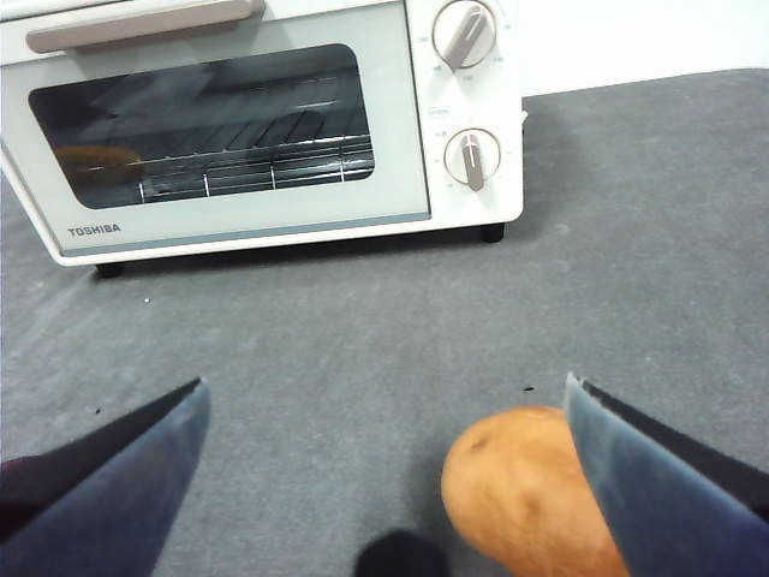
Operator: Is the oven @ (x=375, y=101) on the gripper's line, within 40 millimetres?
Robot: No.
Operator: The oven @ (x=375, y=101): how far in front of the fingers, along the direction the hand points? Roughly is fine. Don't use digits.
Robot: Two hundred forty-seven millimetres.
Operator: Guess how far the handle @ (x=54, y=36) is from the lens. Roughly is fine. Don't use digits.
Robot: Three hundred two millimetres.
Operator: Need the vertical delta between the gripper's pointing axis and the handle @ (x=54, y=36) in gripper coordinates. Roughly is fine. Don't use digits.
Robot: Ninety-three millimetres up.
Operator: Determine whether the handle @ (x=54, y=36) is positioned to the right of the gripper in the frame.
Robot: No.
